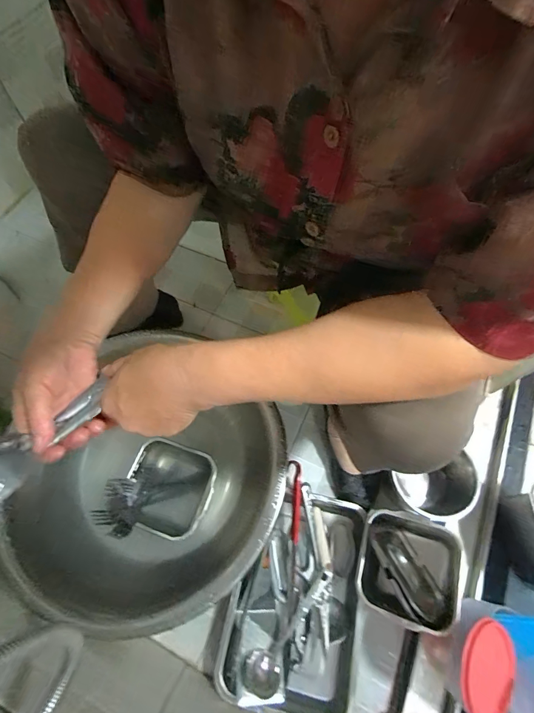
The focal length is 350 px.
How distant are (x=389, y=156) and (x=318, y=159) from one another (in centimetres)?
4.7

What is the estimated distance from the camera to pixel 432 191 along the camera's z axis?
20.0 centimetres

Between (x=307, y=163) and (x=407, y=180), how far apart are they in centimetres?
6.8

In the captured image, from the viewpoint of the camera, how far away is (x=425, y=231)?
0.736ft

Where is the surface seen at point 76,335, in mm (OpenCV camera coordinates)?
(-194, -21, 353)

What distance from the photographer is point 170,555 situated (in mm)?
608

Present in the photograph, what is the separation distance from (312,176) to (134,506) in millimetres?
548

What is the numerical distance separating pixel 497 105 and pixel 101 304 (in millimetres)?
353

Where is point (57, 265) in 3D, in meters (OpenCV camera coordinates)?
(-0.608, -0.264, 1.009)

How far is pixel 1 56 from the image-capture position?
0.845 metres

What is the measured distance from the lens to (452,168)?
0.602ft

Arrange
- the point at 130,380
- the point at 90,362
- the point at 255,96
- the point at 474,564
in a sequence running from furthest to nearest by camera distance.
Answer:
the point at 474,564, the point at 90,362, the point at 130,380, the point at 255,96

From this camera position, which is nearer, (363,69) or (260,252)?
(363,69)

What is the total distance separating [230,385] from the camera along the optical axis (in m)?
0.262

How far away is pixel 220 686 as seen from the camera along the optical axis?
51.6 cm

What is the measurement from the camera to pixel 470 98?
16.1 centimetres

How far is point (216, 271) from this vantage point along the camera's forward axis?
0.858 m

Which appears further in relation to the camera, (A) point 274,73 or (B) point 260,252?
(B) point 260,252

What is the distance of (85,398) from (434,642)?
0.634 meters

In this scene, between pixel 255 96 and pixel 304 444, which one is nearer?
pixel 255 96

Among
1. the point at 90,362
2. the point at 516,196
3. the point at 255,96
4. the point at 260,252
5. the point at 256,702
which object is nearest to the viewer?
the point at 516,196

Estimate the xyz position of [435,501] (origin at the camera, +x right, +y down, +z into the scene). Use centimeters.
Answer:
(31.5, 27.2, 64.8)

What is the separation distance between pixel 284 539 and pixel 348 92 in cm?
63.8
